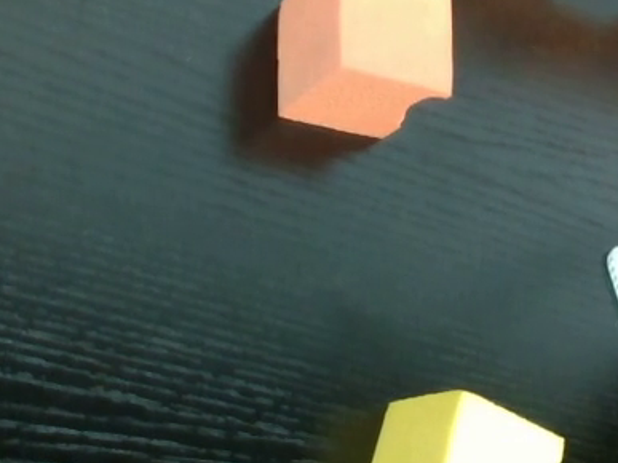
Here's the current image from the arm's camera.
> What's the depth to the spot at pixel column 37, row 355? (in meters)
0.23
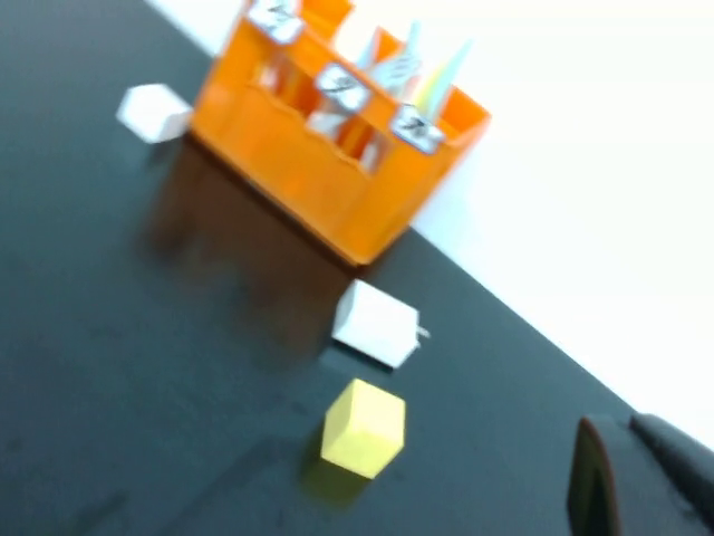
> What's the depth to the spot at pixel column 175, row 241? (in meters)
0.46
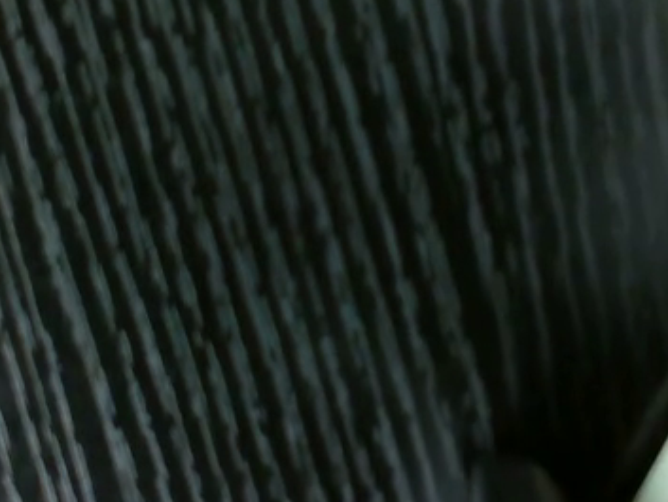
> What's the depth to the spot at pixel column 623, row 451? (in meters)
0.12
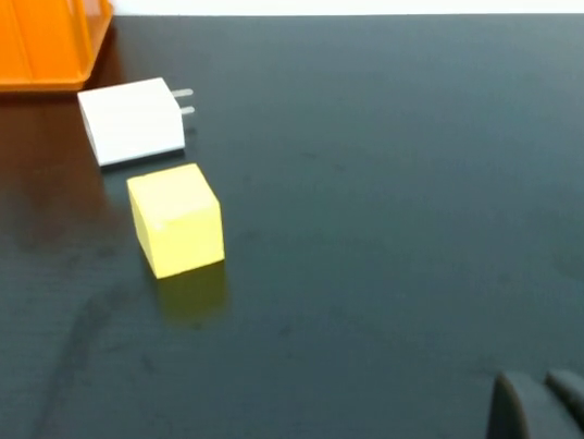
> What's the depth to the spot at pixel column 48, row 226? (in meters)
0.35
